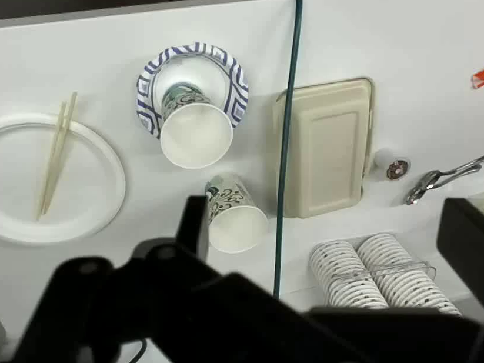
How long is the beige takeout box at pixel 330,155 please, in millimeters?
204

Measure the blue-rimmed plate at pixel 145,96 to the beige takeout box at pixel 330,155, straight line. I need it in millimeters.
277

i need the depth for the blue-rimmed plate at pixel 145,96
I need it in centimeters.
56.4

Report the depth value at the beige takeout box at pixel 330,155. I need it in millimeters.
635

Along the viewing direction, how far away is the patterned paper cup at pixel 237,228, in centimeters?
62.2

